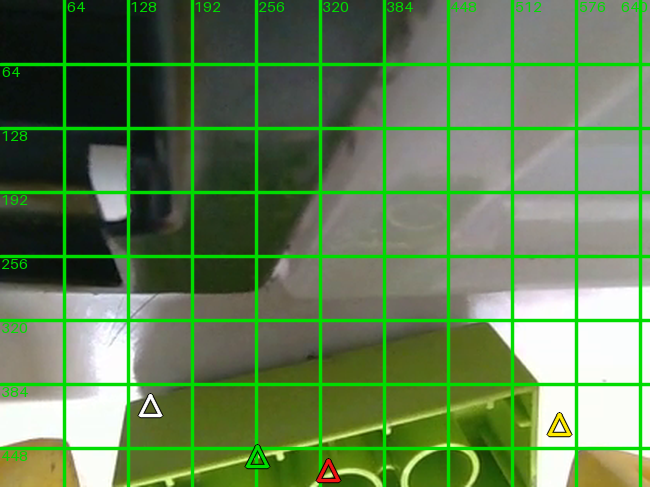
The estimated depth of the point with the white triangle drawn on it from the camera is 99 millimetres.
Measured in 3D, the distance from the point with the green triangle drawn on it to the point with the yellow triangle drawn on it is 72 millimetres.
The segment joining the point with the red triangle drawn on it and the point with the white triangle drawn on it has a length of 31 millimetres.
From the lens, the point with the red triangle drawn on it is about 92 millimetres away.
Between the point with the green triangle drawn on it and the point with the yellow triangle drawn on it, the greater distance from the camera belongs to the point with the yellow triangle drawn on it.
